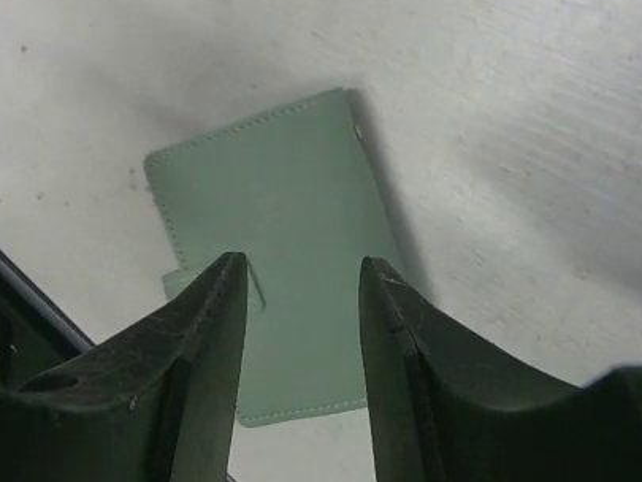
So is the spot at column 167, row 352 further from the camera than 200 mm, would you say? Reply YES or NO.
NO
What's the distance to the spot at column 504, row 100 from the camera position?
176 mm
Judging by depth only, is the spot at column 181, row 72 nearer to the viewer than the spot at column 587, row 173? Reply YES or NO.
NO
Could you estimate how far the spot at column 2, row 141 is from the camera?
350 mm
